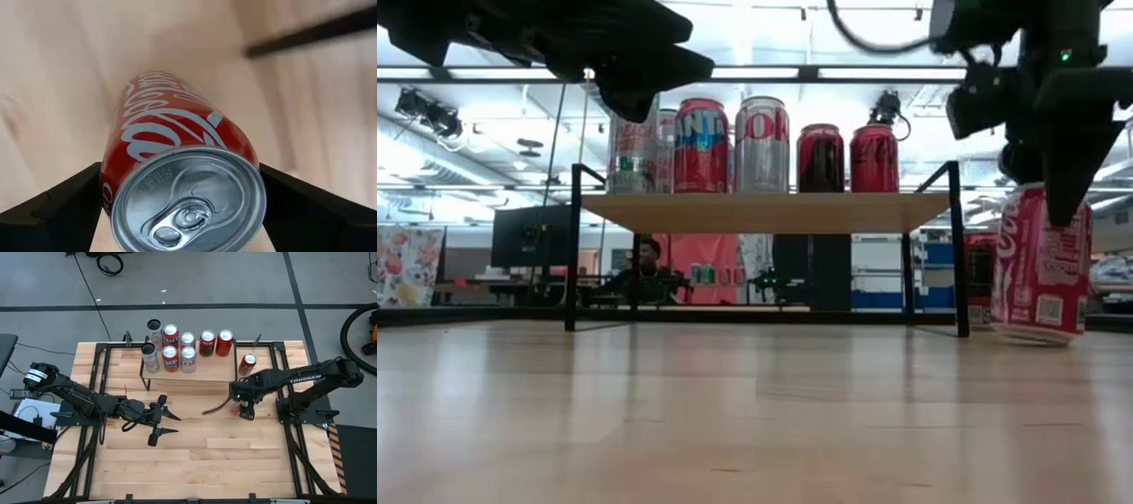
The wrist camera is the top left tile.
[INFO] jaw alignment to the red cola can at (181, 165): left by 0.004 metres and up by 0.021 metres
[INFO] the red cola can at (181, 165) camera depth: 0.071 metres
